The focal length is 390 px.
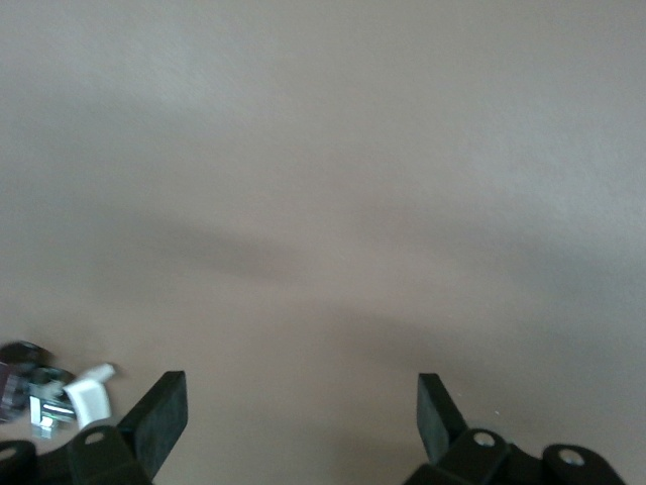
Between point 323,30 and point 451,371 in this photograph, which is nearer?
point 323,30

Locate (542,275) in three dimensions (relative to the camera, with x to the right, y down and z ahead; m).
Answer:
(0.163, 0.021, 0.293)

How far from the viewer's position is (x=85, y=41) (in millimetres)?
268

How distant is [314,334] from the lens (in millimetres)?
313

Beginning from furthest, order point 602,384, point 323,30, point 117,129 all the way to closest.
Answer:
point 602,384, point 117,129, point 323,30

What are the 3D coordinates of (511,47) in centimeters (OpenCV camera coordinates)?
(12.2, -13.2, 25.7)

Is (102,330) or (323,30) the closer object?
(323,30)

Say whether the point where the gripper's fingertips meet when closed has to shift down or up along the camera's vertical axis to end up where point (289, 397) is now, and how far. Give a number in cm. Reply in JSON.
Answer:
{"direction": "down", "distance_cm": 6.4}

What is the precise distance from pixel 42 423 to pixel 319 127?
0.335 metres

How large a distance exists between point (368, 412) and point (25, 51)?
374mm

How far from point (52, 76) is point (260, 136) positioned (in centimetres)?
15.3

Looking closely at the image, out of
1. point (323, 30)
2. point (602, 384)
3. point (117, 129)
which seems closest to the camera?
point (323, 30)

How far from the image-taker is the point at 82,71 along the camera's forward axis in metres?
0.273

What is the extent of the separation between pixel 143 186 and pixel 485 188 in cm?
25.0

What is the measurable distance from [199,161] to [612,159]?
0.958ft

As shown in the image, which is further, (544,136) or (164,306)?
(164,306)

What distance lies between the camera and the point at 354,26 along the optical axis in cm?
25.8

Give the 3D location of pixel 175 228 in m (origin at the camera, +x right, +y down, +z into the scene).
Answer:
(-0.115, -0.014, 0.297)

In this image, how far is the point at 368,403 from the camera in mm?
326

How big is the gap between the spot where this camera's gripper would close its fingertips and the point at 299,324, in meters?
0.148

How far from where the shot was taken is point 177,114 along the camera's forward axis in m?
0.277

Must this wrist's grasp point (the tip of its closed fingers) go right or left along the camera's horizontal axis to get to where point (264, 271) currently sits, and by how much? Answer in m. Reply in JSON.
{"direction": "left", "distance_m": 0.037}

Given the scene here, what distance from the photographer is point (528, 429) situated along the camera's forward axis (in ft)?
1.066

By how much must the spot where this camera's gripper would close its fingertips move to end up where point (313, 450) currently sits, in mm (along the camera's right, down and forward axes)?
(-1, 115, 175)

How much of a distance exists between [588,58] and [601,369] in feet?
0.763

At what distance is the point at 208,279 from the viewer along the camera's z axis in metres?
0.306

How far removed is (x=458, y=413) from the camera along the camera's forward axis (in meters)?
0.119
